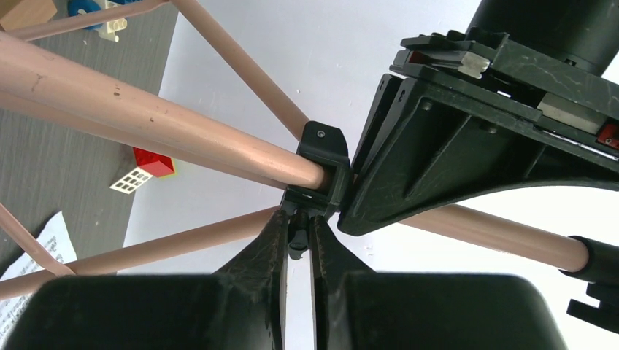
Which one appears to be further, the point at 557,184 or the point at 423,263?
the point at 423,263

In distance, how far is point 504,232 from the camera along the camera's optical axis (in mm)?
168

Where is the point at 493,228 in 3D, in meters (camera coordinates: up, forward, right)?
(-0.027, 0.167, 0.100)

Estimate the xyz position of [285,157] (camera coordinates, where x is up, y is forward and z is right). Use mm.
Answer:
(8, 126, -8)

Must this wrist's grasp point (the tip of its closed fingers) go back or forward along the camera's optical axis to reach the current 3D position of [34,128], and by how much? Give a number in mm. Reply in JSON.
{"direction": "forward", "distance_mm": 150}

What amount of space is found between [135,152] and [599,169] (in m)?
0.51

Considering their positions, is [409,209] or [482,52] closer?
[482,52]

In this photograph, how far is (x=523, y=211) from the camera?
23.59 inches

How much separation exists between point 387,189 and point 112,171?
0.45 metres

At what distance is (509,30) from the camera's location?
0.404 feet

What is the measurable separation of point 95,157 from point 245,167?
15.40 inches

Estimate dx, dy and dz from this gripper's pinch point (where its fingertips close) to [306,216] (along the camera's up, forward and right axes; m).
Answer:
(0.001, -0.003, 0.004)

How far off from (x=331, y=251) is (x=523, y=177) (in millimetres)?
99

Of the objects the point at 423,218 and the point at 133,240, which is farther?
the point at 133,240

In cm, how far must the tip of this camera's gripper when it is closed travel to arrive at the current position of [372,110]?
7.1

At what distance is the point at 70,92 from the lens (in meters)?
0.08

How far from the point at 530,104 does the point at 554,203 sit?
62.7 cm

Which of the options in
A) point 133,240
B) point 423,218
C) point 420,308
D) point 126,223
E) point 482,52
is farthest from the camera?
point 133,240

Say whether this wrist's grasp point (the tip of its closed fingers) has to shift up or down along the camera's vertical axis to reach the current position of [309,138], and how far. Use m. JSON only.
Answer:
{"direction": "up", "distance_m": 0.037}

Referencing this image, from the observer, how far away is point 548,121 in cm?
11.8

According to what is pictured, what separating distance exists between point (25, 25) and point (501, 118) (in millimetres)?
318

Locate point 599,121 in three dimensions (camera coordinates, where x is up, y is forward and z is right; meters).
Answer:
(0.022, 0.117, 0.110)

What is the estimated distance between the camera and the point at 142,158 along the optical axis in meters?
0.47

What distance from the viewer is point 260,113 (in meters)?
0.59

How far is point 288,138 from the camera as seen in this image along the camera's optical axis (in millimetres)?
600

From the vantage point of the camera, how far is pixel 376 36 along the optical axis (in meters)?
0.58

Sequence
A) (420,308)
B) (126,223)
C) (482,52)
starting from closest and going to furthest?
(420,308), (482,52), (126,223)
